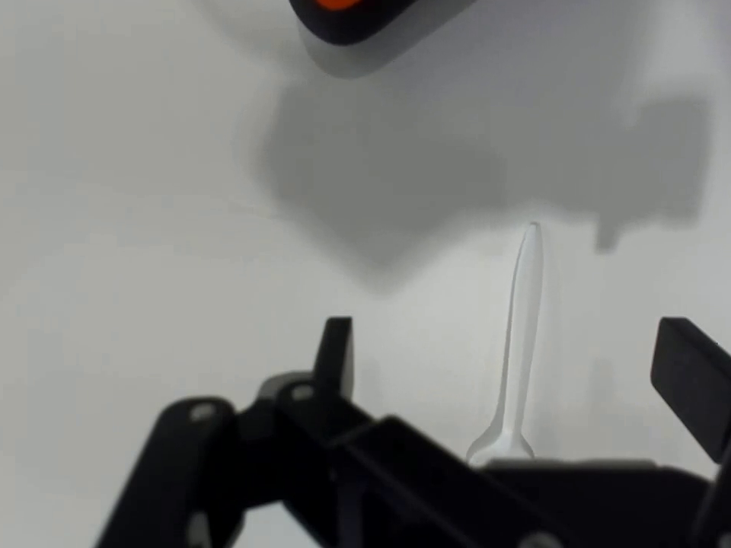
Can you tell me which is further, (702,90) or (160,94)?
(160,94)

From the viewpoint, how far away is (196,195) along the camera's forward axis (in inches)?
8.76

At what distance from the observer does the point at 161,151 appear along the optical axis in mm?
219

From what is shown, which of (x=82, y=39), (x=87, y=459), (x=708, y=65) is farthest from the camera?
(x=87, y=459)

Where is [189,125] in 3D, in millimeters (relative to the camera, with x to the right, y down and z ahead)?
(-66, -56, 215)

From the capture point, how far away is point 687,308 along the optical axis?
212 millimetres

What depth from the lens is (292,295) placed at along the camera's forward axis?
230mm

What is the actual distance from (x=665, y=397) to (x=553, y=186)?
8.7 cm

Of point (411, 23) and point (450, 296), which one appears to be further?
point (450, 296)

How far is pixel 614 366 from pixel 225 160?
17.5cm

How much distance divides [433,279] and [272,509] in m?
0.136

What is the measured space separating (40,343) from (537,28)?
237 millimetres

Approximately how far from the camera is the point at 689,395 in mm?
137

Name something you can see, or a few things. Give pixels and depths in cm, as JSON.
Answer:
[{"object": "spoon", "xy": [525, 327], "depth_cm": 22.2}]

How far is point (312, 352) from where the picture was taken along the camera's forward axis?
23.6 centimetres

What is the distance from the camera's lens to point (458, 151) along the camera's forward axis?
0.205 meters

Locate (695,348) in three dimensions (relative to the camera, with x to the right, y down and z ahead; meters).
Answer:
(0.082, 0.019, 0.134)

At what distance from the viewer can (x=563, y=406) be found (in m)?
0.230
